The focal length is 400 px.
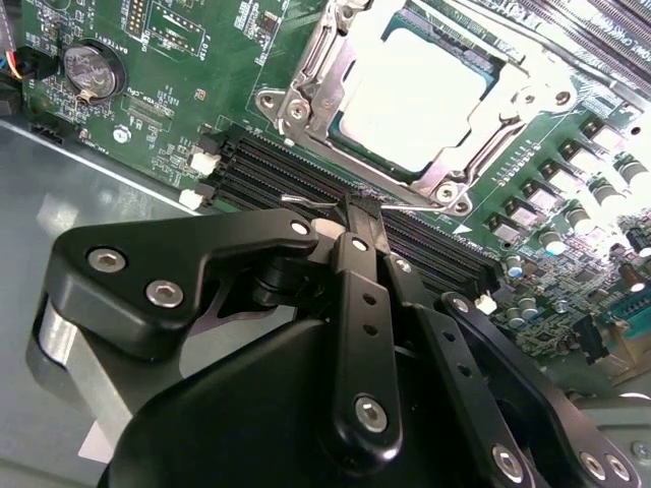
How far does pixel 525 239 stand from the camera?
7.25 inches

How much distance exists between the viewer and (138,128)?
6.90 inches

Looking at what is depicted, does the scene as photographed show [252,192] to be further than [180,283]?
Yes

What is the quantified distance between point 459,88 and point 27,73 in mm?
159

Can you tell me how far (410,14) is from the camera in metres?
0.129

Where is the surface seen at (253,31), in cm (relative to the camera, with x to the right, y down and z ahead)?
(-2.5, -7.6, 14.3)

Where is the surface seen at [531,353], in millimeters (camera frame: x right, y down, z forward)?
(122, 66, 235)

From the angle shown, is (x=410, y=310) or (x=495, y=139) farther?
(x=495, y=139)

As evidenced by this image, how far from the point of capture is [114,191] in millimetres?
178

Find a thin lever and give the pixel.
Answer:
(306, 201)

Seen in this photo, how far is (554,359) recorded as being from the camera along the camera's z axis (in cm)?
23.5

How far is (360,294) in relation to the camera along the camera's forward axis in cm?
9.4

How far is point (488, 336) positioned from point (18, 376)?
0.135 m

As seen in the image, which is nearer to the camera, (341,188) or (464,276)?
(341,188)

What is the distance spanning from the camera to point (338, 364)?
2.79 inches

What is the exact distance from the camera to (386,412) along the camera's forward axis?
65 mm

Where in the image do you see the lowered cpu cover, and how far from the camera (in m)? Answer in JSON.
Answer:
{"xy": [323, 71], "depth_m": 0.143}

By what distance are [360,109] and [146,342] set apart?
113mm

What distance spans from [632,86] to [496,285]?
91 mm
